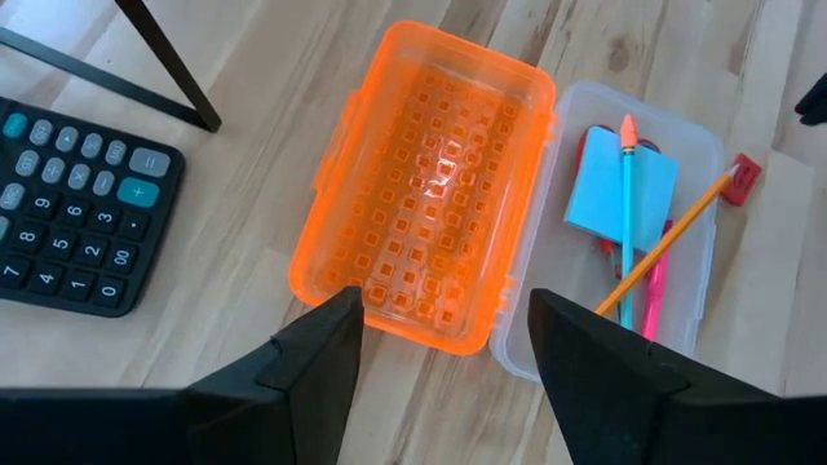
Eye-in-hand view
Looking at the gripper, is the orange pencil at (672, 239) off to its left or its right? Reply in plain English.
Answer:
right
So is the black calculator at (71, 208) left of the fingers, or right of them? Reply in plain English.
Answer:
Left.
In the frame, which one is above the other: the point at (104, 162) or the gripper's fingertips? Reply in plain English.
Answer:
In the frame, the point at (104, 162) is above the gripper's fingertips.
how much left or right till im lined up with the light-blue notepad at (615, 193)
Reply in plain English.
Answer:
It's 13.5 centimeters right.
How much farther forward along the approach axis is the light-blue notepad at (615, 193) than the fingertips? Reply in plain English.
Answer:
About 20.3 centimeters.
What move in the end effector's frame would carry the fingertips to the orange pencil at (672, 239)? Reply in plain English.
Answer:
Move the gripper 17.3 centimeters right, 4.9 centimeters down and 18.3 centimeters forward.
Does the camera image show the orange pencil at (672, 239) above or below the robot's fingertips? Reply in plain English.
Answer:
The orange pencil at (672, 239) appears above the robot's fingertips in the camera image.
